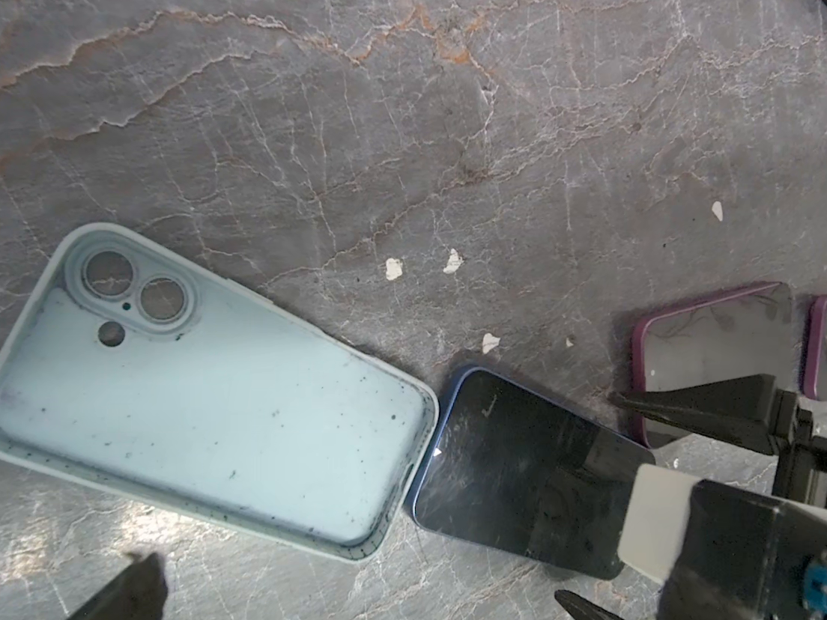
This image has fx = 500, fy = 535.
Horizontal direction for moving the light blue case at column 232, row 417 to the blue-edged phone at column 522, row 483? (left/right)
right
Is 5 in forward too short, in the sense that the gripper's fingertips would stop short of the light blue case at column 232, row 417? Reply YES or NO.
NO
